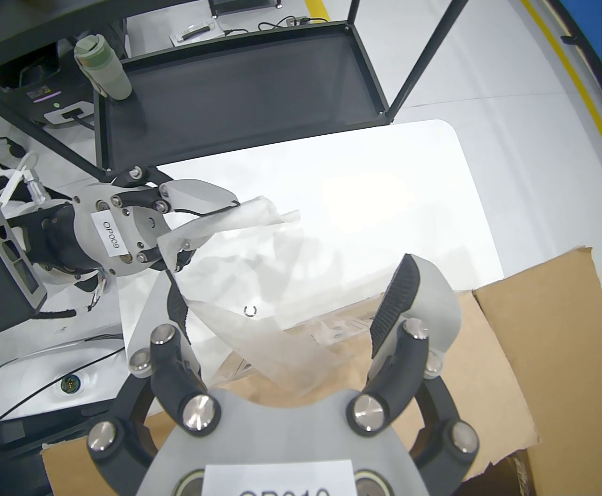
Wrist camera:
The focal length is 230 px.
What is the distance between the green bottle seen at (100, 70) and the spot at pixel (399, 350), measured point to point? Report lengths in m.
Estimated: 0.804 m.
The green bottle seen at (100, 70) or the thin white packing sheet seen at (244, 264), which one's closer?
The thin white packing sheet sits closer.
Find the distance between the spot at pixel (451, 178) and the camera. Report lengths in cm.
36.7 cm.
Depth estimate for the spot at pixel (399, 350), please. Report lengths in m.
Estimated at 0.072 m.
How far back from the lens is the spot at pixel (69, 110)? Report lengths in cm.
Looks like 89.6 cm.
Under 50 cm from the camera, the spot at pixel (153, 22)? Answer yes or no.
No.
